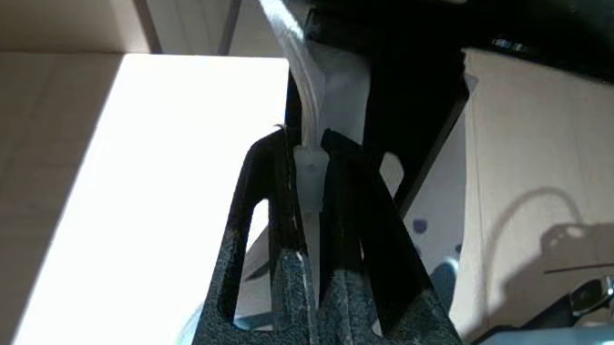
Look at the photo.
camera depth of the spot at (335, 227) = 9.7 centimeters
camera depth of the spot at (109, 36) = 39.0 centimeters
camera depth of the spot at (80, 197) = 33.4 centimeters
